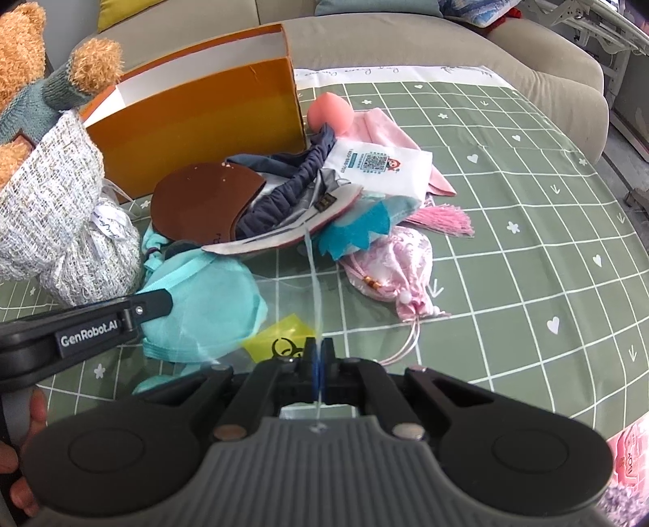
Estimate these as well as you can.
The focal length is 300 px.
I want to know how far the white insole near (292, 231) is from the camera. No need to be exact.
20 cm
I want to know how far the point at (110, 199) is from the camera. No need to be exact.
21 cm
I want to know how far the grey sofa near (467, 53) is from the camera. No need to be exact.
49 cm
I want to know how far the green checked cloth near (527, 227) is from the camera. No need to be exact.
23 cm
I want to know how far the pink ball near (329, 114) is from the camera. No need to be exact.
29 cm
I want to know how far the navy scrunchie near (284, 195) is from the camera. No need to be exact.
24 cm
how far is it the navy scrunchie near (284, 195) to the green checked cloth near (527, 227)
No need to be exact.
22 cm
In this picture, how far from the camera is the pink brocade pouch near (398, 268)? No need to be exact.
19 cm
